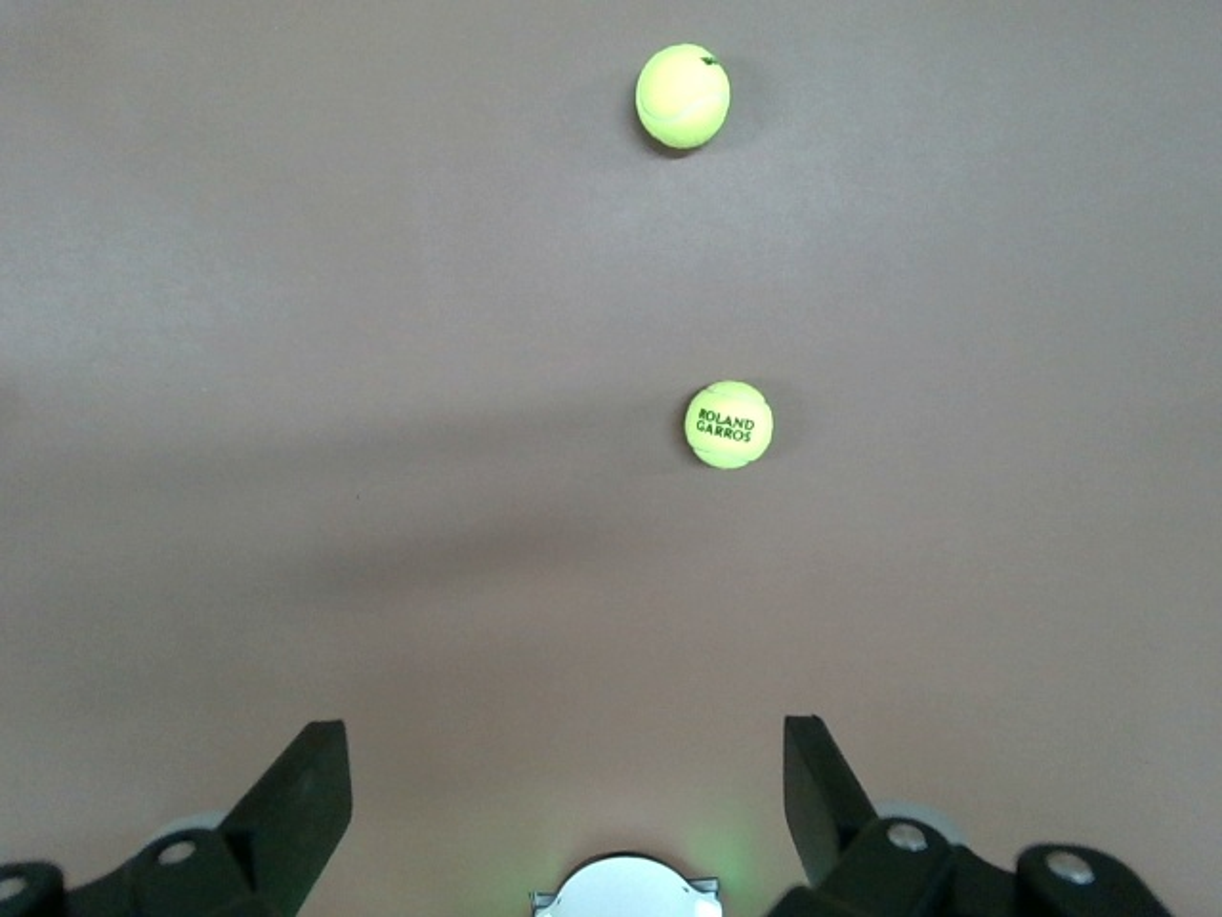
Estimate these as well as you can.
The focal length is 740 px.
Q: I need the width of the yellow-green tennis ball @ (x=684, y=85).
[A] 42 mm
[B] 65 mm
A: B
